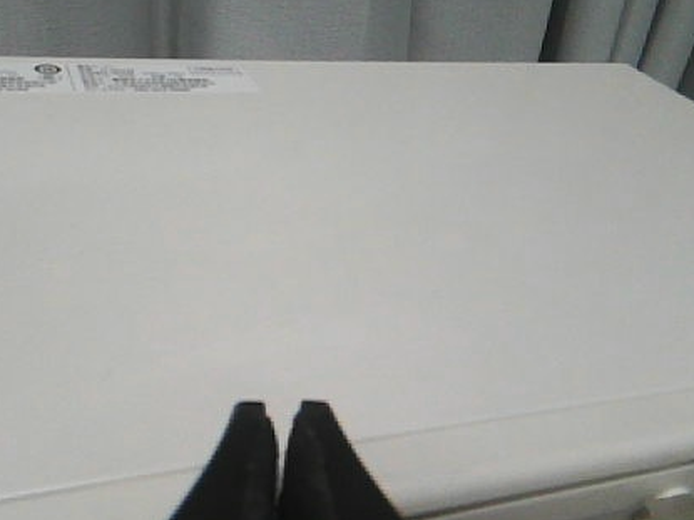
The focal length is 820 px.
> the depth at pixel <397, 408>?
The range from the camera to pixel <397, 408> is 173mm.
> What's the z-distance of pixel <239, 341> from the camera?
Measured from the camera, pixel <239, 341> is 186mm away.
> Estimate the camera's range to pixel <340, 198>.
In camera coordinates, pixel <340, 198> has a depth of 255mm.
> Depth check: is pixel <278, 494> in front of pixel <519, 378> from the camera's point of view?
yes
